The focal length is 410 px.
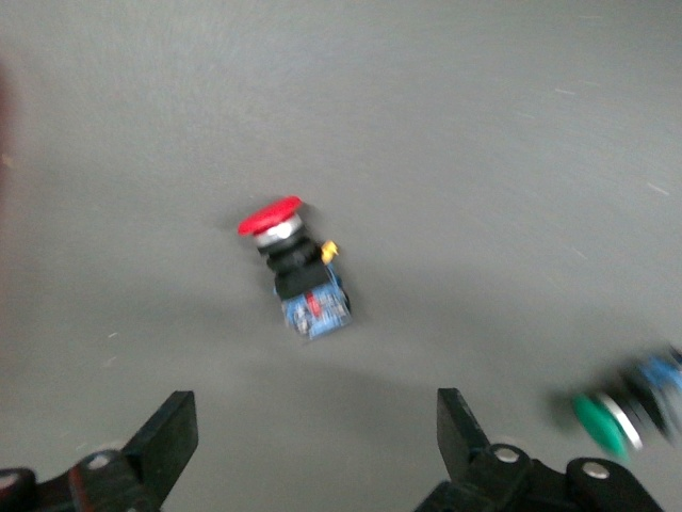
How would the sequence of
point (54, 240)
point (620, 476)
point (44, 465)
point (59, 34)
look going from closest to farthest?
point (620, 476), point (59, 34), point (54, 240), point (44, 465)

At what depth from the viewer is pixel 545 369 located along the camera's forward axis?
0.913 feet

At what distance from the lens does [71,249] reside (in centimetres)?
25.1

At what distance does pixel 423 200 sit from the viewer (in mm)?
251

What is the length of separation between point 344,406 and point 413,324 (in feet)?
0.243

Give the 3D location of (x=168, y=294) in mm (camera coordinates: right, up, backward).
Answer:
(-111, -22, -260)

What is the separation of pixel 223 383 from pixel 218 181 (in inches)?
5.19

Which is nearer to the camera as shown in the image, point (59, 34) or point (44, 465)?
point (59, 34)

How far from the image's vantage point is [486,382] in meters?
0.279

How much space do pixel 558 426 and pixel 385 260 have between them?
173 mm

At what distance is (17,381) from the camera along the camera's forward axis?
0.269m

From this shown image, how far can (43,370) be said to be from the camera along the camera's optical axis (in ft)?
0.879

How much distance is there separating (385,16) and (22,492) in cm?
25.1

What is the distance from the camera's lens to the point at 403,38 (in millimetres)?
231

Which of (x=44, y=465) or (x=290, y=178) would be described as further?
(x=44, y=465)

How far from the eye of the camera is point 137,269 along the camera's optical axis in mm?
256

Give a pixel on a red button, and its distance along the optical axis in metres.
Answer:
(301, 267), 0.230 metres

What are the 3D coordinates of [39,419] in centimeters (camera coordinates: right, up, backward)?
(-20.5, -10.7, -27.5)
